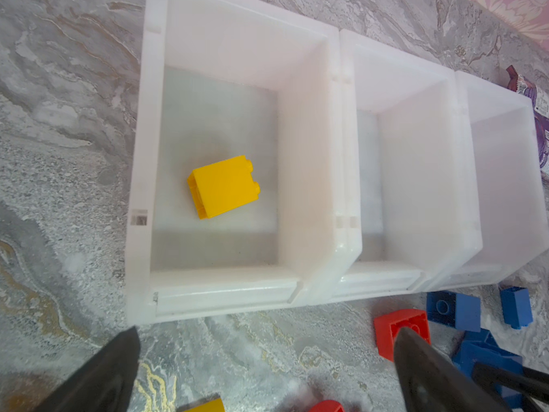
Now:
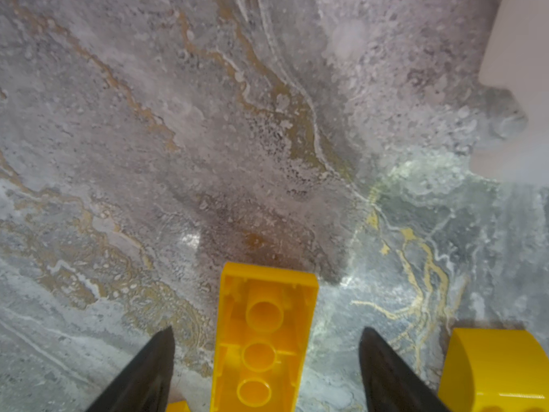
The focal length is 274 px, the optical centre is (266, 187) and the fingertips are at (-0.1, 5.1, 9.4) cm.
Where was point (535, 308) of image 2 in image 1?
[221, 381]
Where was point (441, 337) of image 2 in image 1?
out of view
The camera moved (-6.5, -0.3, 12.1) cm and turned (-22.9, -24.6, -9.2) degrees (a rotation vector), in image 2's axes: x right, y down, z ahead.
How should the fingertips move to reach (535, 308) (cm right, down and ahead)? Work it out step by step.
Match in image 1: (221, 381)
Lens distortion: small
Corrected for the turn = (221, 381) rotated by (22.9, 24.6, 9.2) degrees = (321, 248)
Shift in x = 321 - 535 = -214 px
Pixels from centre = 321 - 266 = 55 px
Depth = (focal length × move right - pixels from centre × move ahead) / shift = (274 × (-6.5) - 55 × 12.1) / (-214) = (-1781 - 665.5) / (-214) = -2446.5 / (-214) = 11.4 cm
Right of the camera ≈ 11.3 cm
Down from the camera ≈ 4.8 cm
Offset = (right, down, depth) - fingertips = (11.3, 4.8, 11.4) - (-0.1, 5.1, 9.4) = (11.4, -0.3, 2.0) cm
If I closed now, would that point be between the fingertips? no
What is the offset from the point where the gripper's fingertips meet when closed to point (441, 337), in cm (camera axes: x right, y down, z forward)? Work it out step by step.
Match in image 1: out of view, so can't triangulate
Estimated depth ≈ 12.0 cm
Right of the camera ≈ 7.7 cm
Down from the camera ≈ 6.2 cm
Offset = (right, down, depth) - fingertips = (7.7, 6.2, 12.0) - (-0.1, 5.1, 9.4) = (7.8, 1.1, 2.6) cm
If I closed now, would that point be between the fingertips? no
